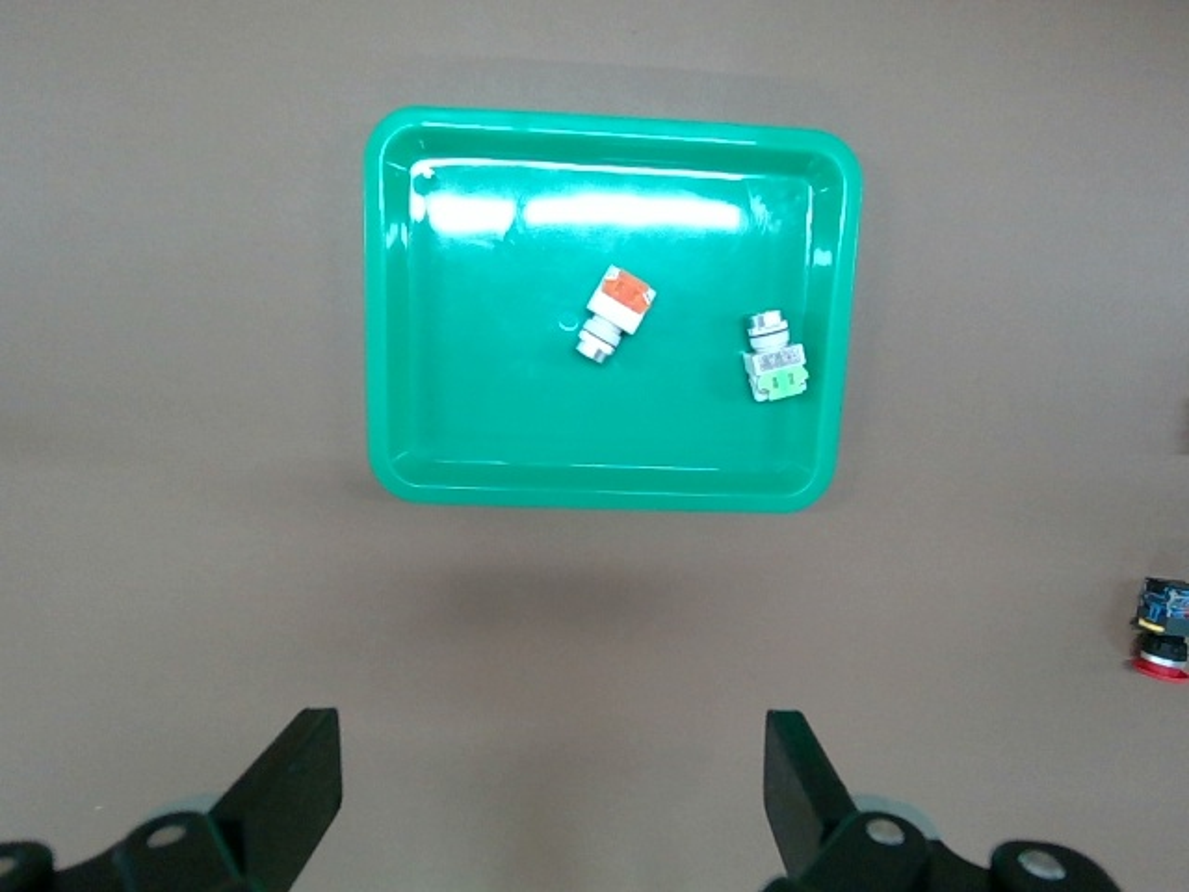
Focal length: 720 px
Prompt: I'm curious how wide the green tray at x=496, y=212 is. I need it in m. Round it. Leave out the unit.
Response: 0.33

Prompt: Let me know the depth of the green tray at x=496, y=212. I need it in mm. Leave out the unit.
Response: 503

